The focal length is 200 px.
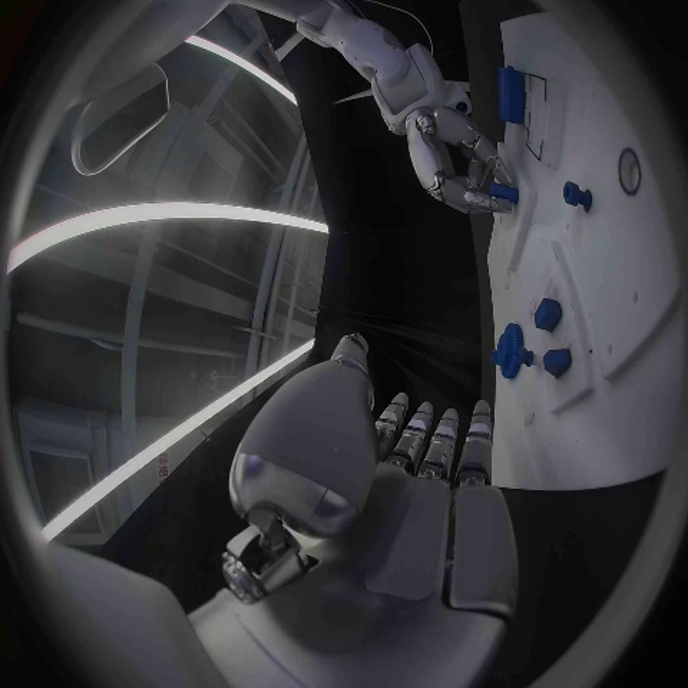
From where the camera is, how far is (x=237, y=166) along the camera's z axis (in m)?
2.018

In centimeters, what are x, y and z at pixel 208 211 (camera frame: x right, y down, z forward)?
(-114.8, -88.7, 123.2)

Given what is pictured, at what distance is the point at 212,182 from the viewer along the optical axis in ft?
5.873

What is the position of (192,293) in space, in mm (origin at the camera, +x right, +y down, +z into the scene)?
(-1658, -445, 1683)

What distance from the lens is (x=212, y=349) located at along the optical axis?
81.04 inches

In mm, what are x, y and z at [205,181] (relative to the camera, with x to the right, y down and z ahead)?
(-1745, -1620, 1706)

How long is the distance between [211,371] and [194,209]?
1.668 meters

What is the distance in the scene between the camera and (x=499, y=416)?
224 mm

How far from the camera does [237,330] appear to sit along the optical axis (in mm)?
2284

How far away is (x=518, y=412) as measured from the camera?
6.80 inches

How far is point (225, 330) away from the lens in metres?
2.159

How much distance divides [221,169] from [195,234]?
898mm

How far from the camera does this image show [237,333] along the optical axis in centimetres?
229.0

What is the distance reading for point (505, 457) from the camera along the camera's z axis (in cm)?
18.2
